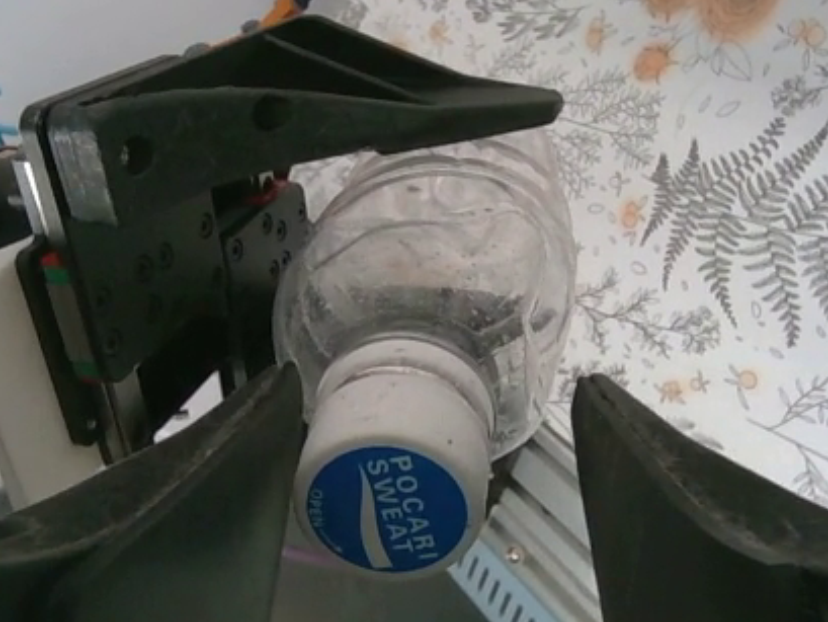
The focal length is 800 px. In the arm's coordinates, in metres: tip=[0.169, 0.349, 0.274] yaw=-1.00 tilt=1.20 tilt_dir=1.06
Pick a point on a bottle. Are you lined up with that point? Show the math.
Bottle: at (395, 473)
Where the gripper would land if lowered vertically: (433, 384)
Gap right in the image ≈ 0.012 m, ignoring height (the point only appears left of the landing spot because of the viewpoint)
Gap up in the image ≈ -0.013 m
Image right, in the arm's axes = (cos(yaw), sin(yaw)) = (cos(-1.00), sin(-1.00)) = (0.540, -0.841)
Image up, in the arm's axes = (-sin(yaw), cos(yaw)) = (0.841, 0.540)
Move = gap right × image right + gap up × image up = 0.012 × (0.540, -0.841) + (-0.013) × (0.841, 0.540) = (-0.004, -0.017) m
New position = tip + move = (0.169, 0.349) + (-0.004, -0.017) = (0.165, 0.332) m
Distance to move = √((-0.004)² + (-0.017)²) = 0.017 m
Lined up (within 0.02 m)? 0.017 < 0.02, so yes
